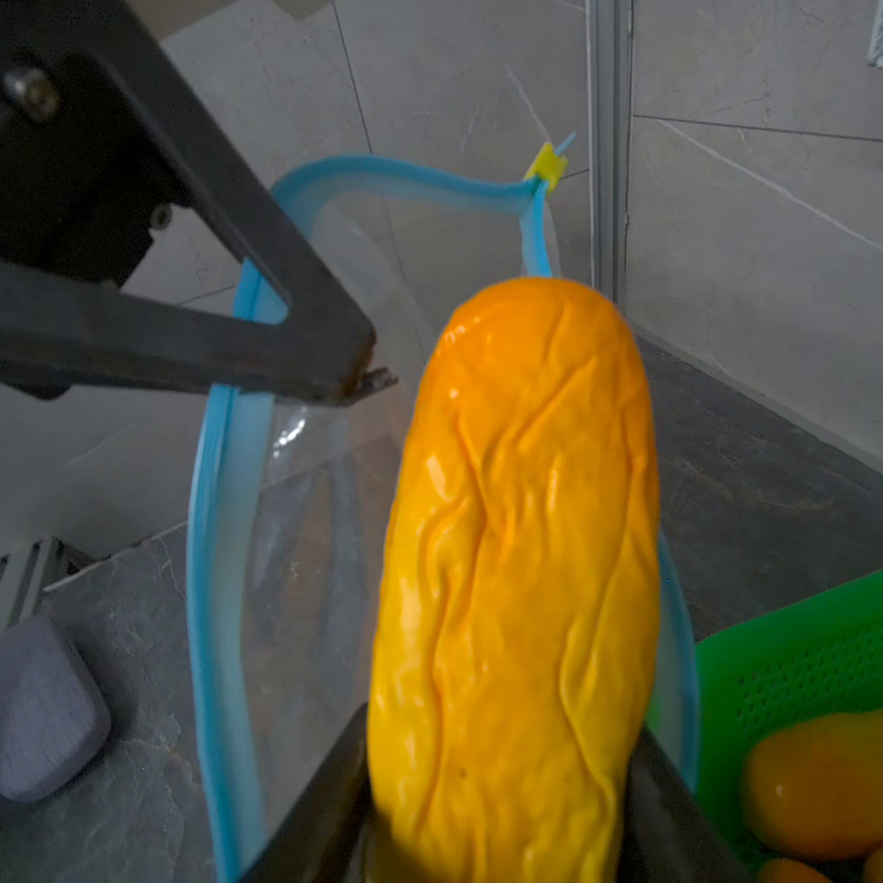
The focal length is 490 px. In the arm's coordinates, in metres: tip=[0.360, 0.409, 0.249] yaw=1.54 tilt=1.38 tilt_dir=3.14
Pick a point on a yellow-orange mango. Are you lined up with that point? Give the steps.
Yellow-orange mango: at (518, 573)
Where the gripper would land if lowered straight down: (507, 724)
Offset right in the picture ≈ 0.006 m
Offset up in the picture ≈ 0.000 m
Picture right, in the arm's axes = (cos(yaw), sin(yaw)) = (cos(1.54), sin(1.54)) = (0.031, 1.000)
Picture up, in the arm's axes = (-sin(yaw), cos(yaw)) = (-1.000, 0.031)
Move = offset right × picture right + offset up × picture up = 0.006 × (0.031, 1.000) + 0.000 × (-1.000, 0.031) = (0.000, 0.006) m
Goal = tip + move = (0.360, 0.409) + (0.000, 0.006) = (0.360, 0.415) m
Distance to move = √(0.000² + 0.006²) = 0.006 m
Lined up (within 0.02 m)? 0.006 < 0.02, so yes
